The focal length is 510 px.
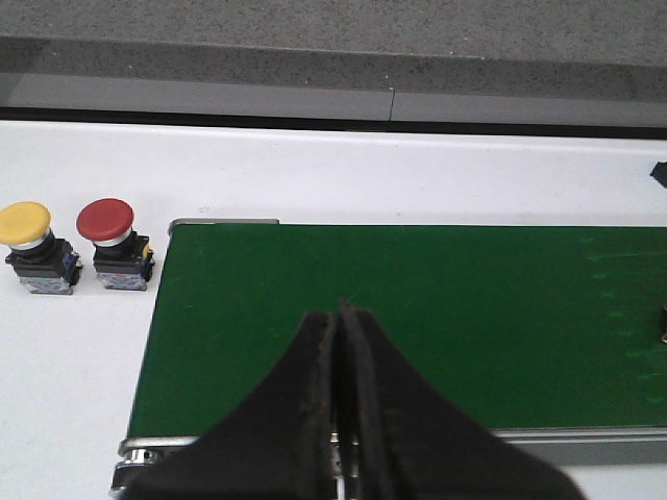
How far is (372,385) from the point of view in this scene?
3.15 inches

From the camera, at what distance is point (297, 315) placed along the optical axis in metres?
0.327

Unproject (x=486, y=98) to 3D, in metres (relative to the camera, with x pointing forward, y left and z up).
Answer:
(0.522, -0.154, 0.131)

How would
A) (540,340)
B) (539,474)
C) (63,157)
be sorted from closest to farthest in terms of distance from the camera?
1. (539,474)
2. (540,340)
3. (63,157)

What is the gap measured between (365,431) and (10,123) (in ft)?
1.896

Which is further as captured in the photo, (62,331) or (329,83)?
(329,83)

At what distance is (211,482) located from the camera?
5.4 centimetres

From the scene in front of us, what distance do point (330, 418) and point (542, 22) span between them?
54.3 centimetres

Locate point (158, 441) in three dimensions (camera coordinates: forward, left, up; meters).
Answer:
(0.274, 0.093, -0.114)

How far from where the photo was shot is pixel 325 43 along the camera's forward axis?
47.8 centimetres

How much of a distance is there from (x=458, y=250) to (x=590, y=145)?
0.280 metres

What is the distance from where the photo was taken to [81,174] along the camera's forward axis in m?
0.487

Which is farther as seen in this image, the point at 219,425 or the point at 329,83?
the point at 329,83

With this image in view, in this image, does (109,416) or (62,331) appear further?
(62,331)

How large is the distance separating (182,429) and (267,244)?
133 mm

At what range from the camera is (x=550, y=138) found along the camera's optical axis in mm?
555

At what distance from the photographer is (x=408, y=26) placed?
0.505 m

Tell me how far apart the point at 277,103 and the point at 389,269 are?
0.830 ft

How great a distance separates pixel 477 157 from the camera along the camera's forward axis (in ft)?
1.743

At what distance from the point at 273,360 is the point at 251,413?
24.2 centimetres

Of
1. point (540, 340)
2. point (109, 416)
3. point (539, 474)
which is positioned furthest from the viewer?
point (109, 416)

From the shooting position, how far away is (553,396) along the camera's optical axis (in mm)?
300

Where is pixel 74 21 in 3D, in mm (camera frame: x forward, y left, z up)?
(478, 241, 191)
